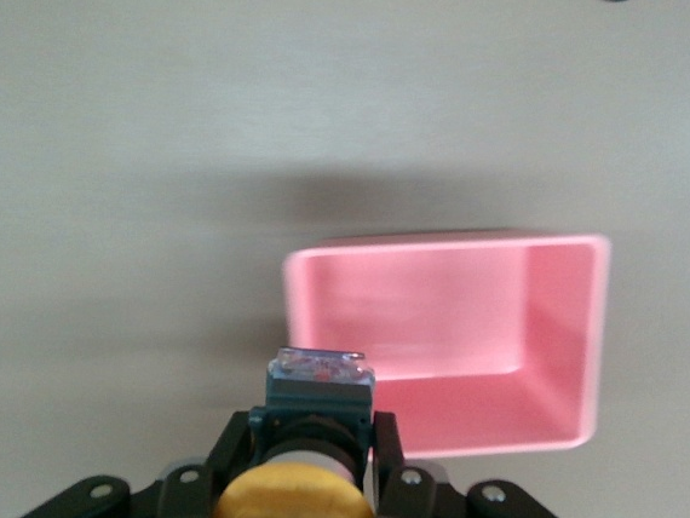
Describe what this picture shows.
A robot gripper holds a small dark object with a clear top next to a pink rectangular container on a plain pale grey surface.
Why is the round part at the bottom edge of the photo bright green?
It isn't green; it's yellow.
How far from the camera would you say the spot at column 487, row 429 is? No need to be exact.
The depth of the spot at column 487, row 429 is 26 centimetres.
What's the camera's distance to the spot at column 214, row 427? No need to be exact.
The spot at column 214, row 427 is at a depth of 30 centimetres.
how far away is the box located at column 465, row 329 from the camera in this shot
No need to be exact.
Judging by eye, the box located at column 465, row 329 is 29 centimetres from the camera.
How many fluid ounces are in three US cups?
Three US cups is 24 US fluid ounces.
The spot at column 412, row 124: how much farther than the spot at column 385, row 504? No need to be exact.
Along the optical axis, the spot at column 412, row 124 is offset behind the spot at column 385, row 504 by 17 centimetres.
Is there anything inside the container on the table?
No, it looks empty
